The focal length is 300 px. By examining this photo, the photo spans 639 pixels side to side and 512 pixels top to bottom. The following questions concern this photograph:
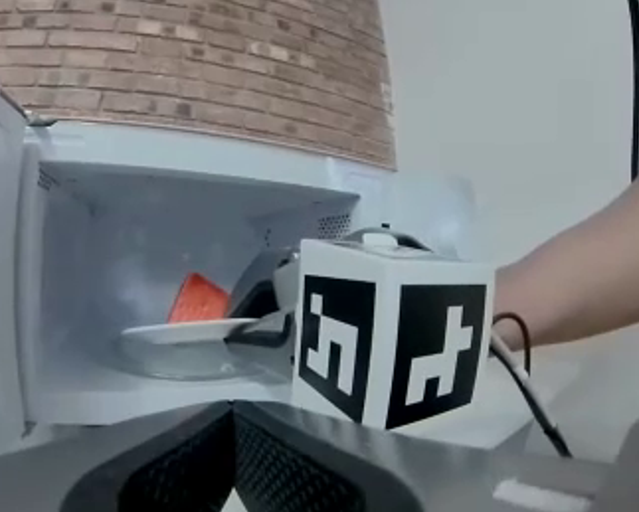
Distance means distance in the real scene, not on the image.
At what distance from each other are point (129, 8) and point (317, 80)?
1.889 ft

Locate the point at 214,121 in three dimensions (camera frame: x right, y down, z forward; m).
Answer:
(-0.252, -0.347, 0.688)

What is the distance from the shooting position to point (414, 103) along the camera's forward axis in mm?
949

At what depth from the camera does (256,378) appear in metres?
0.253

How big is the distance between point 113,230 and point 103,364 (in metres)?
0.255

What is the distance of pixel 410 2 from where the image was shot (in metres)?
0.914

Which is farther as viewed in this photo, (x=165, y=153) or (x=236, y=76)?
(x=236, y=76)

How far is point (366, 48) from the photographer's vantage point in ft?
3.183

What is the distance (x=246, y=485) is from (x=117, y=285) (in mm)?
419

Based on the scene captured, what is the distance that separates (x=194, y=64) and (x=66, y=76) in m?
0.329

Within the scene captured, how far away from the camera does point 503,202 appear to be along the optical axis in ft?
2.443

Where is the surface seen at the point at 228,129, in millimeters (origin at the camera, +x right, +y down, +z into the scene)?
(-221, -329, 708)

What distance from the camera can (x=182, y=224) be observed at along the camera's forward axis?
0.453 meters

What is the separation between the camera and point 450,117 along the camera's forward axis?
0.855 meters

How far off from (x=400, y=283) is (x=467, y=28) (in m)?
1.051

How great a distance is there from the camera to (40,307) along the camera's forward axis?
162 millimetres

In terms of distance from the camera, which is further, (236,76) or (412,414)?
(236,76)

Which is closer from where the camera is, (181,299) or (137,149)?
(137,149)

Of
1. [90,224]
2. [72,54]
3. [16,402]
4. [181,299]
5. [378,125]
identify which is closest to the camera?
[16,402]

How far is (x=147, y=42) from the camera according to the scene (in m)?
0.583

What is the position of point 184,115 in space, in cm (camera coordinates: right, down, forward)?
(-31.6, -35.5, 64.6)

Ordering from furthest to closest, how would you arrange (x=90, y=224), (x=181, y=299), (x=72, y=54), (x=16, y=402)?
(x=72, y=54)
(x=90, y=224)
(x=181, y=299)
(x=16, y=402)

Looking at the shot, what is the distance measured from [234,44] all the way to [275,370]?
0.865 metres
